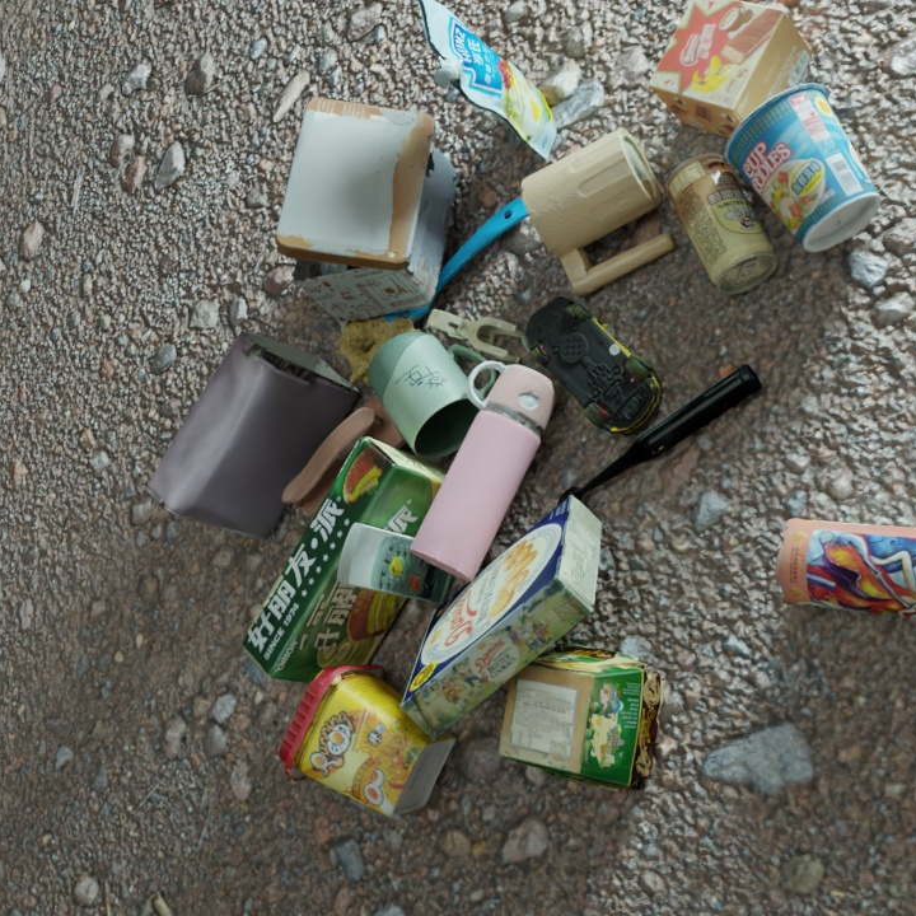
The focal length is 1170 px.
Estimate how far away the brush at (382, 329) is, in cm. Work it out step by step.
Edge pixels: (519, 198), (350, 368)
Real size parallel to the image plane: about 24.4 cm
Size in the image = sqrt((519 - 350)^2 + (368 - 198)^2) = 240 px
Distance from the camera = focal length * real size / size in the image = 1170 * 24.4 / 240 = 119.0 cm
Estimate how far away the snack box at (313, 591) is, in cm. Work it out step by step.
Edge pixels: (424, 462), (298, 682)
Real size parallel to the image plane: about 24.4 cm
Size in the image = sqrt((424 - 298)^2 + (682 - 462)^2) = 254 px
Distance from the camera = focal length * real size / size in the image = 1170 * 24.4 / 254 = 112.4 cm
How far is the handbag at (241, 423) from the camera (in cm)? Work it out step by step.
Edge pixels: (310, 353), (202, 522)
Real size parallel to the image plane: about 20.9 cm
Size in the image = sqrt((310 - 202)^2 + (522 - 353)^2) = 201 px
Distance from the camera = focal length * real size / size in the image = 1170 * 20.9 / 201 = 121.7 cm
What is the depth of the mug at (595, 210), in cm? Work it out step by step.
Edge pixels: (570, 153), (632, 271)
Real size parallel to the image plane: about 12.4 cm
Size in the image = sqrt((632 - 570)^2 + (271 - 153)^2) = 133 px
Distance from the camera = focal length * real size / size in the image = 1170 * 12.4 / 133 = 109.1 cm
